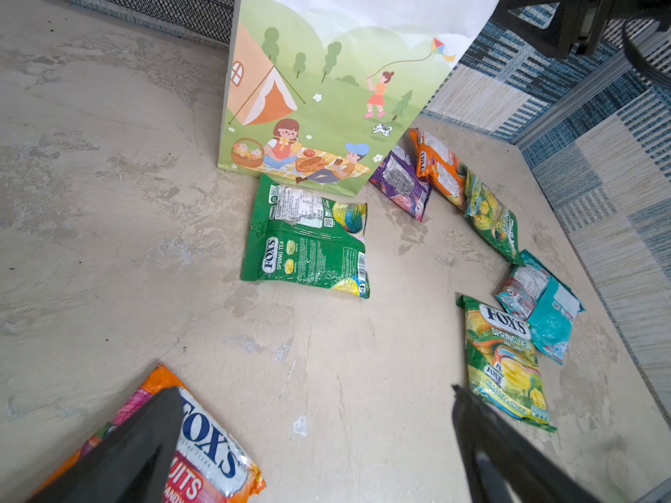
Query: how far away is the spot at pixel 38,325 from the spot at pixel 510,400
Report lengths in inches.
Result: 20.8 inches
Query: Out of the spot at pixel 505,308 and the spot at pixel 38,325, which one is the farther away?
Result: the spot at pixel 505,308
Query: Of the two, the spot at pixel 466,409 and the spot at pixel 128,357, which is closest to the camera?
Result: the spot at pixel 466,409
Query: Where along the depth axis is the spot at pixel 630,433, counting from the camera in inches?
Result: 20.7 inches
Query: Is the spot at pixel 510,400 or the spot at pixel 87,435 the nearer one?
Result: the spot at pixel 87,435
